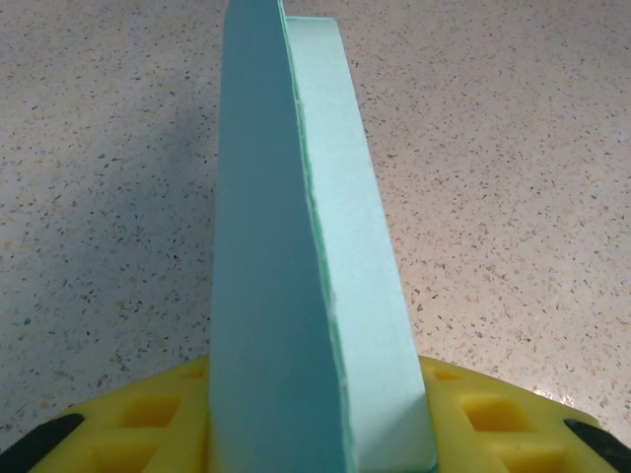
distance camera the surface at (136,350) Roughly 0.189 m from the viewpoint.
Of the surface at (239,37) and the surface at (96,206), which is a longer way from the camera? I'd go with the surface at (96,206).
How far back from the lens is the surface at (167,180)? The camera is 0.242 m from the surface at (167,180).
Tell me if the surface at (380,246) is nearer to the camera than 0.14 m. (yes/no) Yes
